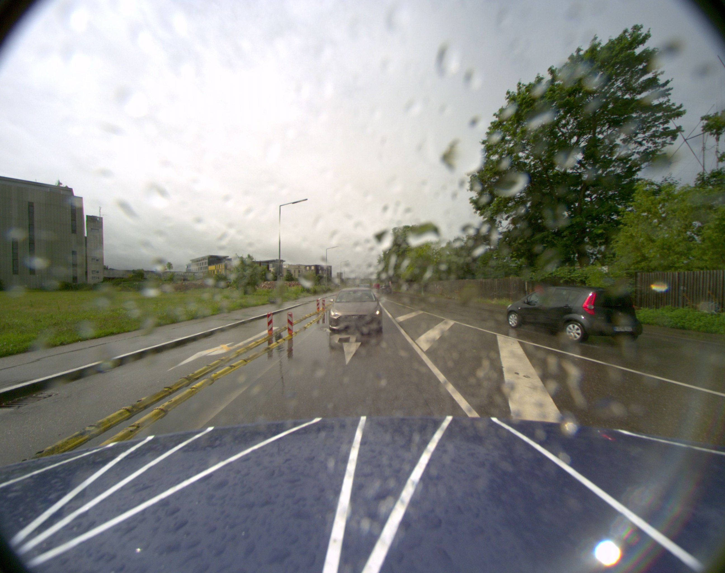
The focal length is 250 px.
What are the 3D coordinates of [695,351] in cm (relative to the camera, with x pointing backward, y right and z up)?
(-686, 894, -167)

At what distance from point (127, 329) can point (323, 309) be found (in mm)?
8413

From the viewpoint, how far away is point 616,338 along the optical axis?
19.3ft

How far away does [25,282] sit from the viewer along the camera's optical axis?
57.9m

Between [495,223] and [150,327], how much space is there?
27.9 meters

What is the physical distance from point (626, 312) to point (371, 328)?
614 cm

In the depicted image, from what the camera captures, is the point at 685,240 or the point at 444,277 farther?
the point at 444,277

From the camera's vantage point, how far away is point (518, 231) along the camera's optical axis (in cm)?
2454

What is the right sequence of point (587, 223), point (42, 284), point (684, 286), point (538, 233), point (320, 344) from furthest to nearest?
point (42, 284) → point (538, 233) → point (587, 223) → point (684, 286) → point (320, 344)

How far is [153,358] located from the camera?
6231mm

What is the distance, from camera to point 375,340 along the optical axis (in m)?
7.68

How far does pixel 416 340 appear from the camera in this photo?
7.40 metres

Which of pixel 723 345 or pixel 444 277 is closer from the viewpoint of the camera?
pixel 723 345

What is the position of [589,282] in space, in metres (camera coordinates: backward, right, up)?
(-12.78, 11.33, 0.33)

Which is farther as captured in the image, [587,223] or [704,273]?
[587,223]

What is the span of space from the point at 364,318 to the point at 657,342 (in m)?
6.99

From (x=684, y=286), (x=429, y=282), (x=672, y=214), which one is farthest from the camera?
(x=429, y=282)

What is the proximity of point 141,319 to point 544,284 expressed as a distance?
803 inches

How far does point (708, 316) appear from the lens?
8.30 metres

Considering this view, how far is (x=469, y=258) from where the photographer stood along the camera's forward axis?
75.4m

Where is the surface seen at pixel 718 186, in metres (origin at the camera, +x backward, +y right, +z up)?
(-10.34, 14.43, 4.17)

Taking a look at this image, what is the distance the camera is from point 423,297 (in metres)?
31.4

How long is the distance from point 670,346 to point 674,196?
11.1m
